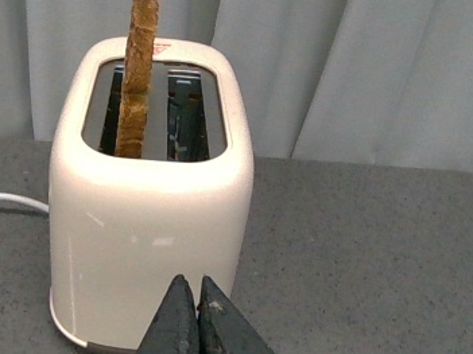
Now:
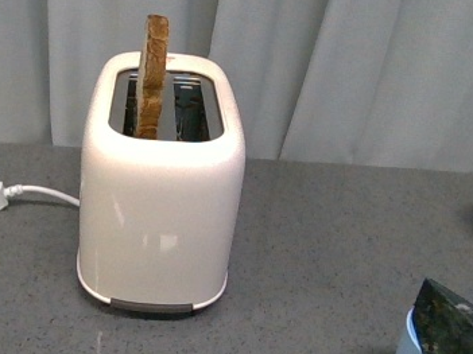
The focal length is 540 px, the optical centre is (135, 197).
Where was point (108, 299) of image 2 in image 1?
[85, 342]
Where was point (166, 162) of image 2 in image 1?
[152, 186]
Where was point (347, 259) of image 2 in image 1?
[369, 284]
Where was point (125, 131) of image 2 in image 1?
[105, 140]
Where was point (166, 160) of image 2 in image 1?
[152, 184]
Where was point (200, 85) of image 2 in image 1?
[200, 80]
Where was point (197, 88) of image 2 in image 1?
[196, 83]
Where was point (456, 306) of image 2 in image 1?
on the gripper
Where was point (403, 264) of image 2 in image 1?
[436, 291]
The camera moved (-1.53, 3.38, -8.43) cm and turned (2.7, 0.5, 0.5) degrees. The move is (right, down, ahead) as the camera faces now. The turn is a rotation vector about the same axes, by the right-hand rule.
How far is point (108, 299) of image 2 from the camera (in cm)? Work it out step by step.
Same point in image 1: (85, 342)
Lens distortion: small
Without the rotation = (85, 342) rotated by (-2.7, -0.5, -0.5) degrees = (81, 370)
Shift in y = 370 - 299 = 71 px
Pixels from centre = 370 - 197 = 173 px
Depth = (focal length × move down - pixels from centre × move ahead) / shift = (540 × 3.38 - 173 × (-8.43)) / 71 = (1825.2 - (-1458.39)) / 71 = 3283.59 / 71 = 46.2 cm
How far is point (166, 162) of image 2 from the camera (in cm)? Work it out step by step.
Same point in image 1: (152, 186)
Lens distortion: small
Without the rotation = (152, 186) rotated by (-2.7, -0.5, -0.5) degrees = (147, 211)
Shift in y = 211 - 162 = 49 px
Pixels from centre = 211 - 197 = 14 px
Depth = (focal length × move down - pixels from centre × move ahead) / shift = (540 × 3.38 - 14 × (-8.43)) / 49 = (1825.2 - (-118.02)) / 49 = 1943.22 / 49 = 39.7 cm
